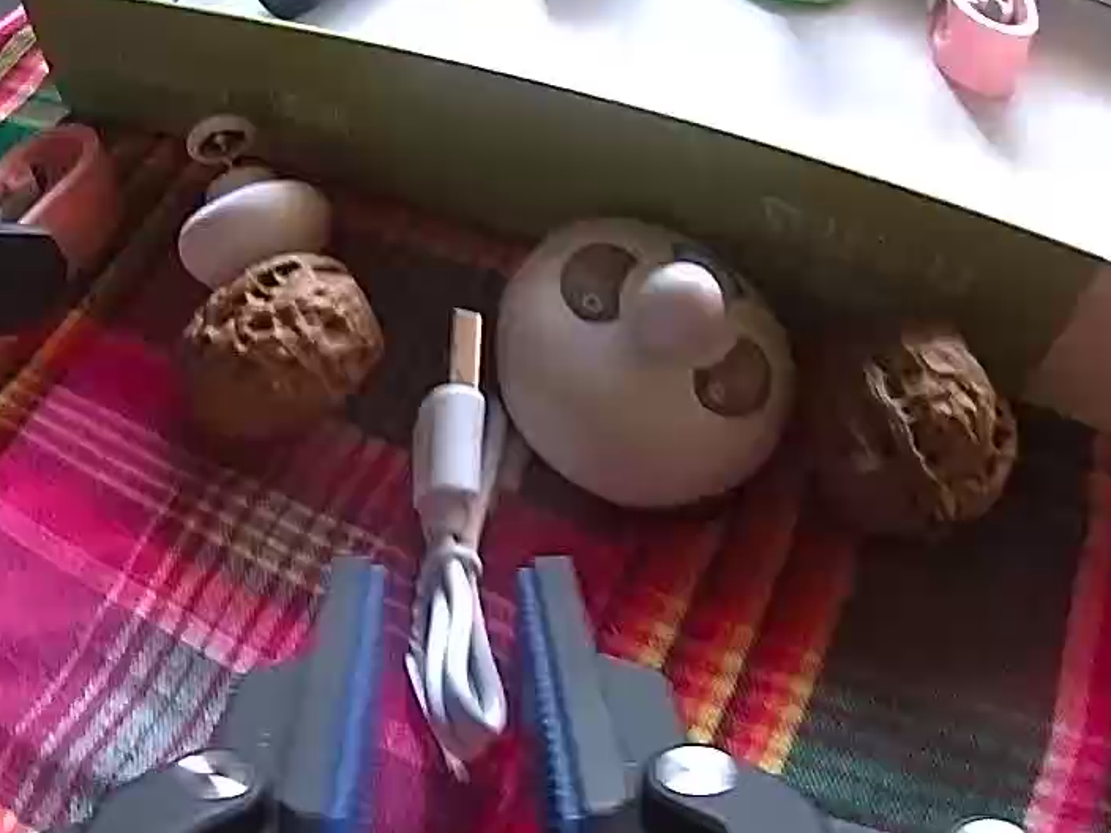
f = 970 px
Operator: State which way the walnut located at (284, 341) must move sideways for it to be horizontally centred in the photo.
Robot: Right.
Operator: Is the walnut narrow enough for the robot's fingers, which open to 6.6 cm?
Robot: Yes.
